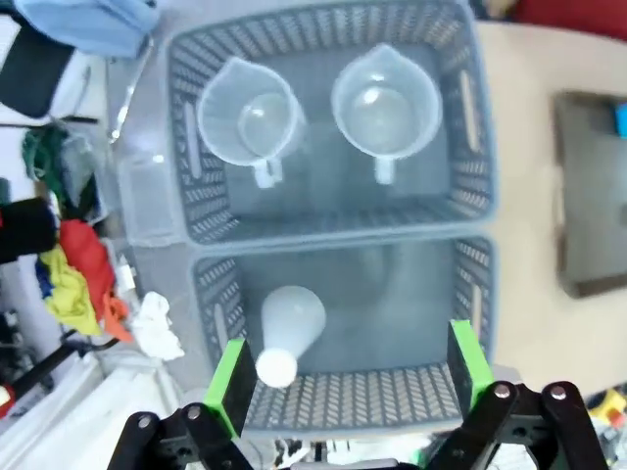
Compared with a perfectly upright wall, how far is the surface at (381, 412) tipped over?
~2 deg
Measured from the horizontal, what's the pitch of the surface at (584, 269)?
~1 deg
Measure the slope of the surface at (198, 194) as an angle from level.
~88 deg
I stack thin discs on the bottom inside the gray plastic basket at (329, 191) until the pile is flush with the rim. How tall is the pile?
~12 centimeters
